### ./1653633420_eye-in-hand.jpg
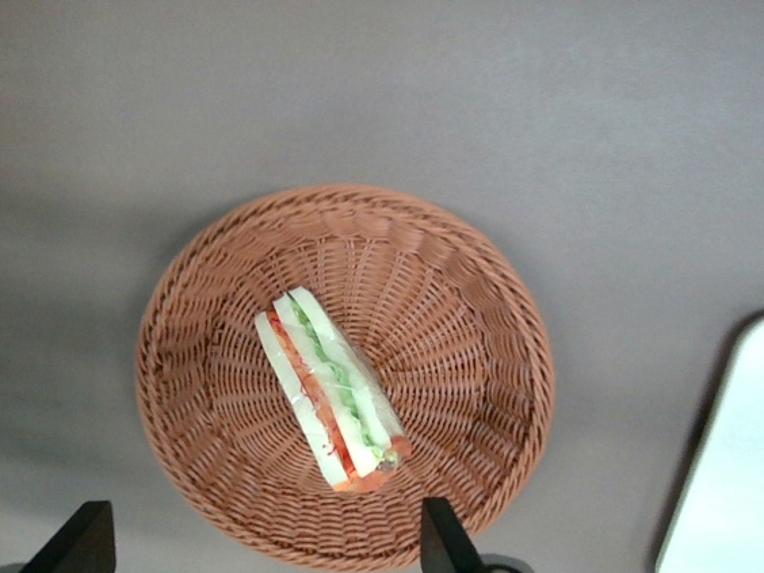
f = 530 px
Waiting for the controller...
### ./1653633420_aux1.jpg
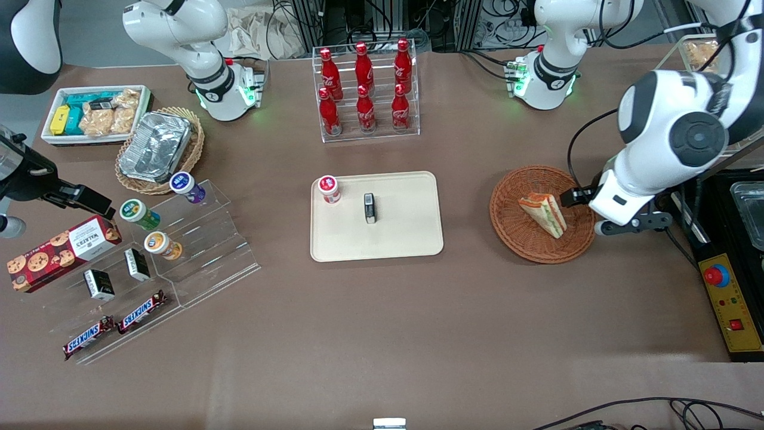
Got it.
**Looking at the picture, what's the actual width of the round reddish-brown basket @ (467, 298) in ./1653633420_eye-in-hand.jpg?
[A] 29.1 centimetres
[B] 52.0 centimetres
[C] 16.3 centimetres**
A

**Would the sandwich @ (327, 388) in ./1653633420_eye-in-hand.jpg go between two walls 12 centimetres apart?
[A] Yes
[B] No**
A

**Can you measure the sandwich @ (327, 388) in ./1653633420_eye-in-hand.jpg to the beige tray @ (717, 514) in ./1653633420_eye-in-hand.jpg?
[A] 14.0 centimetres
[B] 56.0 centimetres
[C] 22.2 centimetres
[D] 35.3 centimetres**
D

